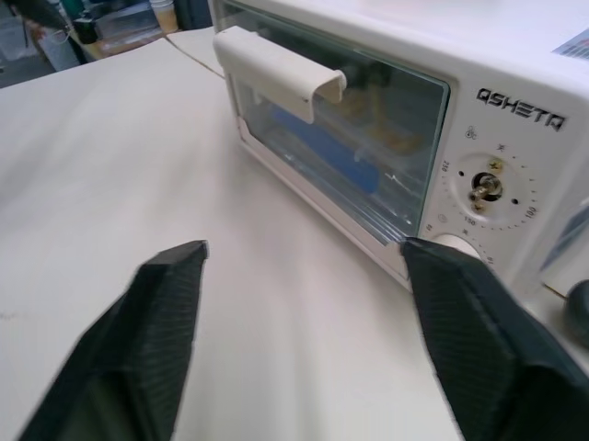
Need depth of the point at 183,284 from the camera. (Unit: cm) Depth: 8.1 centimetres.
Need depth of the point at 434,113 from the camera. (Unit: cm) Depth: 18.9 centimetres.
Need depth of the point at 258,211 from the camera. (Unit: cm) Depth: 36.9 centimetres.
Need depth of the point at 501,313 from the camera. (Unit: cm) Depth: 6.2 centimetres.
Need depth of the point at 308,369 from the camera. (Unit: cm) Depth: 25.2 centimetres.
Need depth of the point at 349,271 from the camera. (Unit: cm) Depth: 30.6 centimetres.
